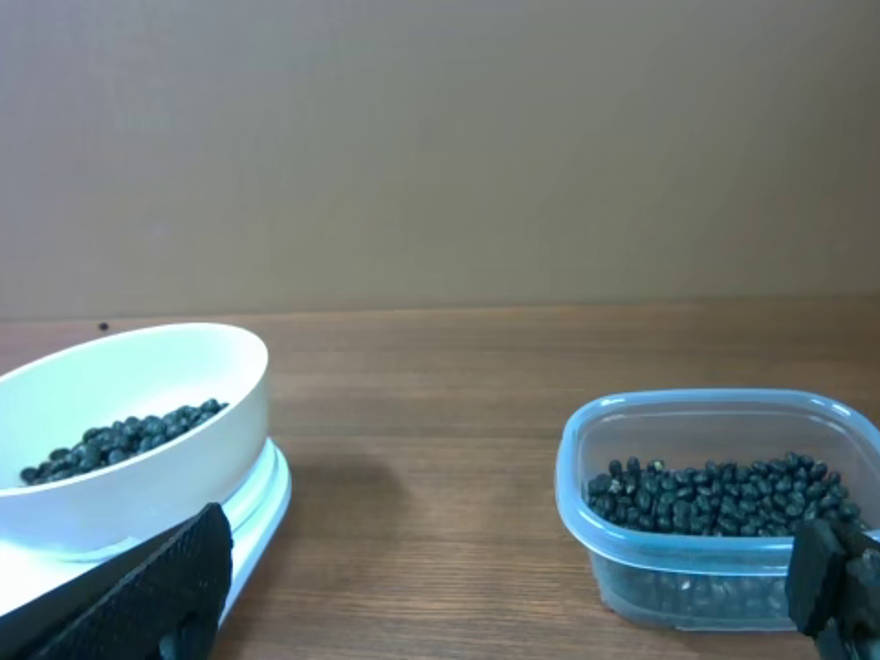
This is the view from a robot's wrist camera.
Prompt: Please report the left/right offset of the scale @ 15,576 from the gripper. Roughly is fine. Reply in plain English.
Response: For the fingers to line up with the scale @ 15,576, the hand should shift 27 centimeters left.

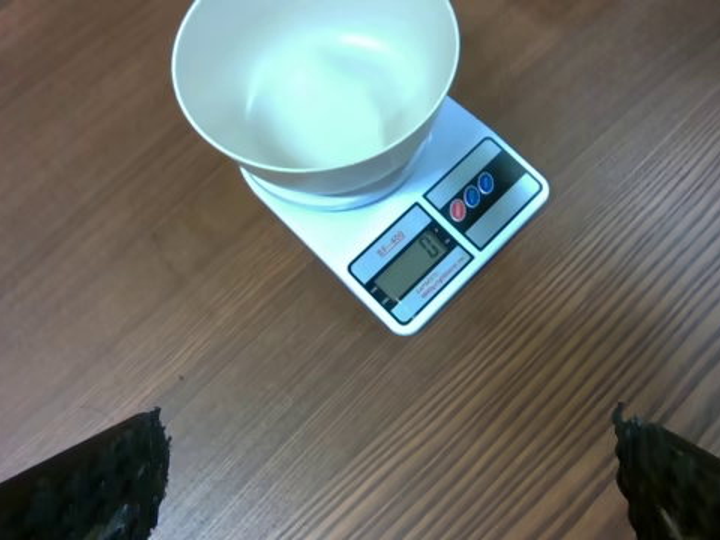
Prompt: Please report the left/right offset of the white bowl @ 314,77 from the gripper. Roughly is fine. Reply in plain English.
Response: For the fingers to line up with the white bowl @ 314,77, the hand should shift 6 centimeters left.

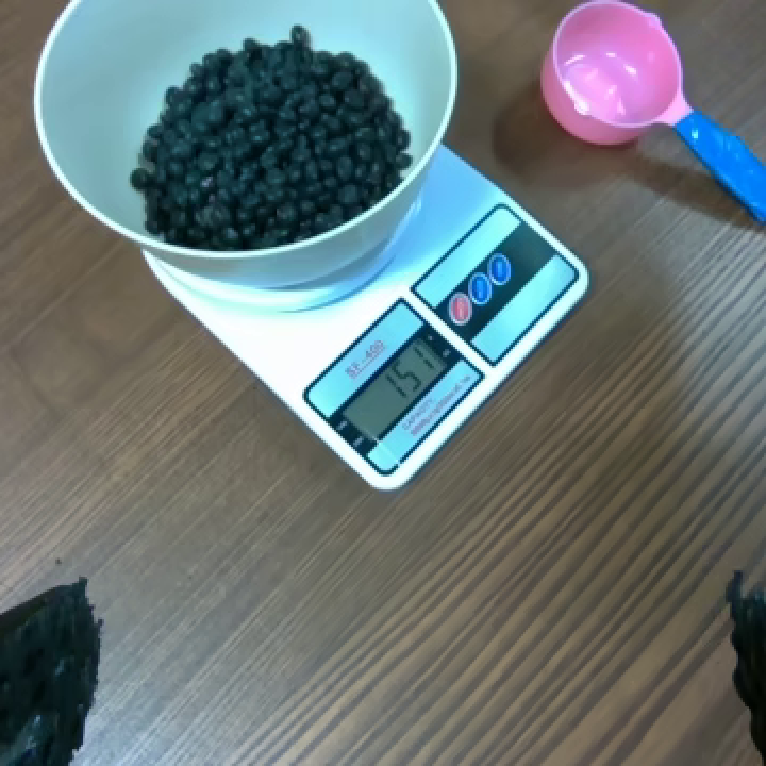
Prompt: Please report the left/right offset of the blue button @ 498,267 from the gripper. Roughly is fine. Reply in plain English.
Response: For the fingers to line up with the blue button @ 498,267, the hand should shift 3 centimeters right.

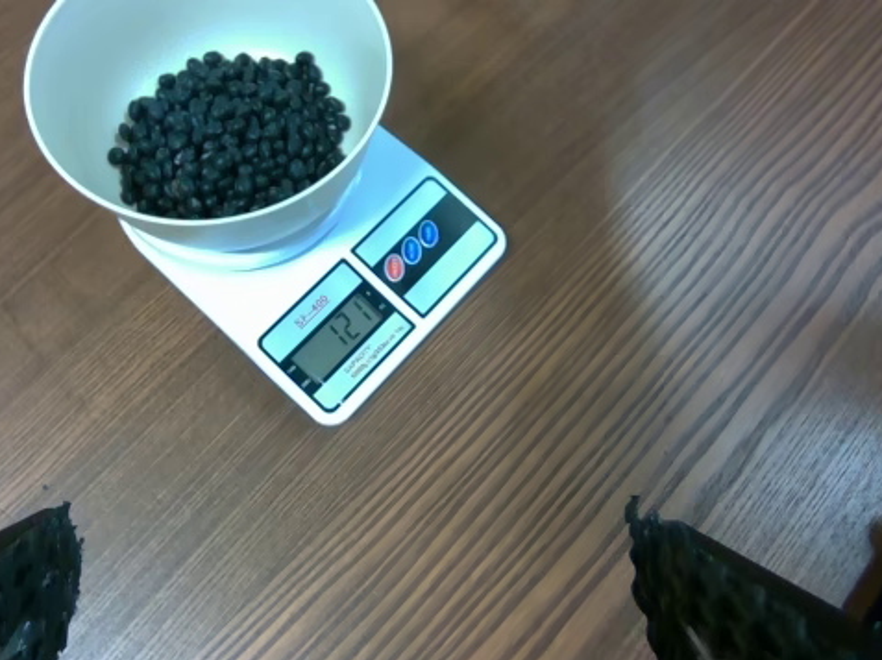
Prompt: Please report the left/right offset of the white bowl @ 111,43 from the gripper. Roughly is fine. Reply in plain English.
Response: For the fingers to line up with the white bowl @ 111,43, the hand should shift 14 centimeters left.

